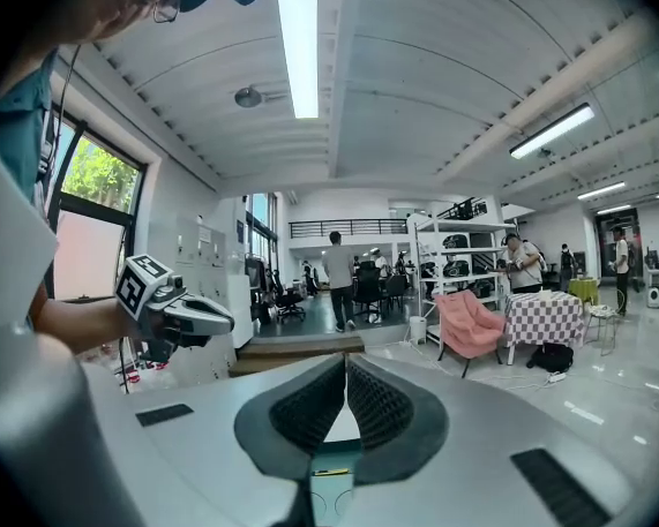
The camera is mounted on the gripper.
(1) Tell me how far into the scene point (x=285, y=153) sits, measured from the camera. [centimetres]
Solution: 268.0 centimetres
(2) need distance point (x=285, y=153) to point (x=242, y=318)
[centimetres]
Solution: 298.1 centimetres
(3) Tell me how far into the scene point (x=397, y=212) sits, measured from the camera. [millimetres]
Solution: 5961 millimetres
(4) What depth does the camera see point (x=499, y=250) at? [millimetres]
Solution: 2703 millimetres
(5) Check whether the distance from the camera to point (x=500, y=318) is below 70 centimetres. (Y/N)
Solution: N
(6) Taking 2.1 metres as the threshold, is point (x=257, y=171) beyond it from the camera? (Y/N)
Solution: Y
